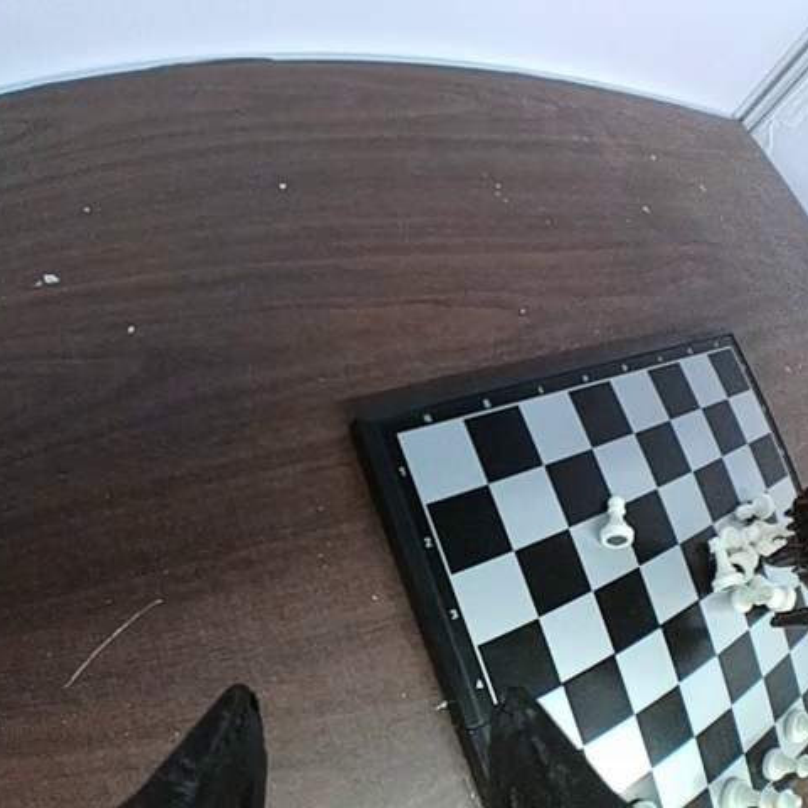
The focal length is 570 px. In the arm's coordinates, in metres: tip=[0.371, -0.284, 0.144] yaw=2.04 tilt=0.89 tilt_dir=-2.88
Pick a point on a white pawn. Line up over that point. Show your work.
White pawn: at (616, 534)
Spot straight below the gripper: (297, 687)
Offset right in the picture ≈ 0.138 m
Offset up in the picture ≈ 0.064 m
Picture right, in the arm's axes = (cos(yaw), sin(yaw)) = (cos(2.04), sin(2.04)) = (-0.452, 0.892)
Picture up, in the arm's axes = (-sin(yaw), cos(yaw)) = (-0.892, -0.452)
Move = offset right × picture right + offset up × picture up = 0.138 × (-0.452, 0.892) + 0.064 × (-0.892, -0.452) = (-0.119, 0.094) m
Target = tip + move = (0.371, -0.284) + (-0.119, 0.094) = (0.252, -0.190) m
Distance to move = √((-0.119)² + 0.094²) = 0.152 m
Lined up to begin with (within 0.02 m)? 0.152 ≥ 0.02, so no
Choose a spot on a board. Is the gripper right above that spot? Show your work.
Board: at (494, 475)
Spot straight below the gripper: (297, 687)
Offset right in the picture ≈ 0.081 m
Offset up in the picture ≈ 0.092 m
Picture right, in the arm's axes = (cos(yaw), sin(yaw)) = (cos(2.04), sin(2.04)) = (-0.452, 0.892)
Picture up, in the arm's axes = (-sin(yaw), cos(yaw)) = (-0.892, -0.452)
Move = offset right × picture right + offset up × picture up = 0.081 × (-0.452, 0.892) + 0.092 × (-0.892, -0.452) = (-0.119, 0.031) m
Target = tip + move = (0.371, -0.284) + (-0.119, 0.031) = (0.252, -0.253) m
Distance to move = √((-0.119)² + 0.031²) = 0.123 m
Lined up (within 0.02 m)? 0.123 ≥ 0.02, so no
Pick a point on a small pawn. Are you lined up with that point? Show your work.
Small pawn: at (763, 505)
Spot straight below the gripper: (297, 687)
Offset right in the picture ≈ 0.255 m
Offset up in the picture ≈ 0.081 m
Picture right, in the arm's axes = (cos(yaw), sin(yaw)) = (cos(2.04), sin(2.04)) = (-0.452, 0.892)
Picture up, in the arm's axes = (-sin(yaw), cos(yaw)) = (-0.892, -0.452)
Move = offset right × picture right + offset up × picture up = 0.255 × (-0.452, 0.892) + 0.081 × (-0.892, -0.452) = (-0.188, 0.191) m
Target = tip + move = (0.371, -0.284) + (-0.188, 0.191) = (0.183, -0.093) m
Distance to move = √((-0.188)² + 0.191²) = 0.268 m
Lined up (within 0.02 m)? 0.268 ≥ 0.02, so no
